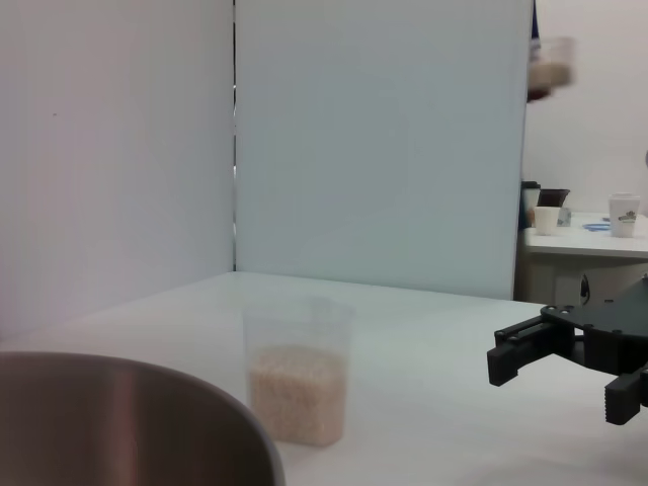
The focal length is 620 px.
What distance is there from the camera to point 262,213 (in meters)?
0.89

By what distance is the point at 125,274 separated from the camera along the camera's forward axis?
0.70 metres

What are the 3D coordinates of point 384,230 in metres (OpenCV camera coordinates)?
(0.089, -0.020, 0.818)

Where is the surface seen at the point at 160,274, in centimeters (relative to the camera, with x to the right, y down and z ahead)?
(-19.3, 3.6, 76.2)

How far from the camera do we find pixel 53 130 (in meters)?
0.59

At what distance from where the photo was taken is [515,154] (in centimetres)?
74.3

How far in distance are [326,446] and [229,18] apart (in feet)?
2.11

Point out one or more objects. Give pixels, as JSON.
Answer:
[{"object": "clear cup", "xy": [299, 370]}]

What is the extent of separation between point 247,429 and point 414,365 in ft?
0.79

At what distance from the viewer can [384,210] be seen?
81.4 centimetres

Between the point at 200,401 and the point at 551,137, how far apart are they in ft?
6.28

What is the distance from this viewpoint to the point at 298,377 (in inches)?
14.33

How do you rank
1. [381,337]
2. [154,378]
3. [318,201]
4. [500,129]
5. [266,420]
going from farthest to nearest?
1. [318,201]
2. [500,129]
3. [381,337]
4. [266,420]
5. [154,378]

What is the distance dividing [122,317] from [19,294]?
105 millimetres

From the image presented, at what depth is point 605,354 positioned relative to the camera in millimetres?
304

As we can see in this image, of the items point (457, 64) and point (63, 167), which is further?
point (457, 64)

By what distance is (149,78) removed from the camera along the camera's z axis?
0.70 metres

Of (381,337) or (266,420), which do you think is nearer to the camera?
(266,420)
